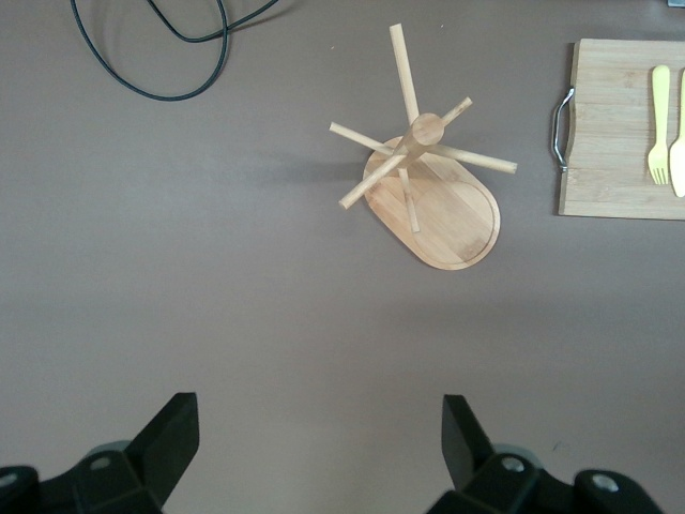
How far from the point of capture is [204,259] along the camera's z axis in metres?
0.615

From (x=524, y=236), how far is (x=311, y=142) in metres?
0.338

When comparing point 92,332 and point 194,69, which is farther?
point 92,332

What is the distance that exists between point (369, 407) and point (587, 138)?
500mm

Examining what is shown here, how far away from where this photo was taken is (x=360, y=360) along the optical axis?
24.82 inches

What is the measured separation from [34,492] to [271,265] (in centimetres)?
51.9

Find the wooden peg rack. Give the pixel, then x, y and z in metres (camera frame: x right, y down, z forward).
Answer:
[434,186], at (0.125, -0.106, 0.590)

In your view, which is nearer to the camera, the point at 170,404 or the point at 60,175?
the point at 170,404

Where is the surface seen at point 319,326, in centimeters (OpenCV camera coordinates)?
(-4.0, 9.7, 62.5)

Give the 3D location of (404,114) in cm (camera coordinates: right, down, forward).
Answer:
(8.2, -21.0, 58.8)

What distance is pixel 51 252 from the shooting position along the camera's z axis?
0.616 meters

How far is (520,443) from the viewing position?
642 mm

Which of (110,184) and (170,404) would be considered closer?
(170,404)

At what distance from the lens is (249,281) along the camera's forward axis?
2.027ft

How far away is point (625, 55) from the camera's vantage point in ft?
1.831

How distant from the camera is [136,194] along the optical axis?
605 mm

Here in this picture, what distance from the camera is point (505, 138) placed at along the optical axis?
23.20 inches

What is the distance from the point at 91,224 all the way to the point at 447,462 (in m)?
0.639
